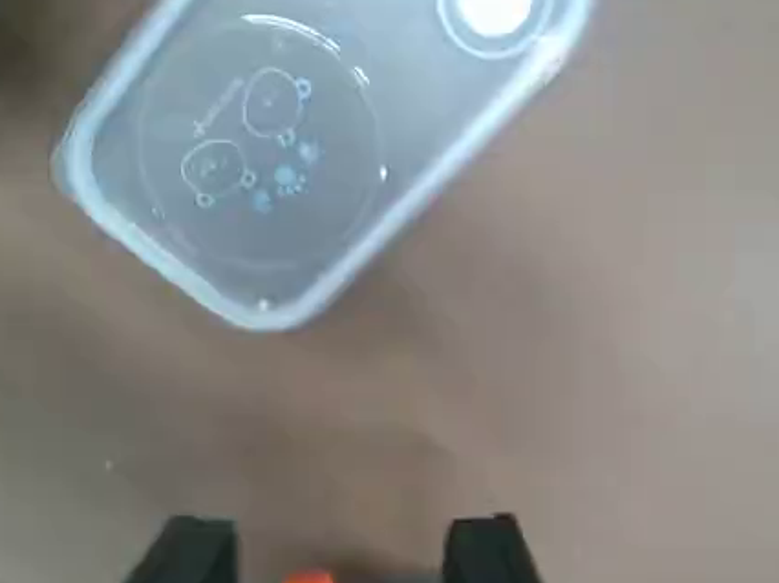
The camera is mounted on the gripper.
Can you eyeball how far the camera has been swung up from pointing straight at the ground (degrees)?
22 degrees
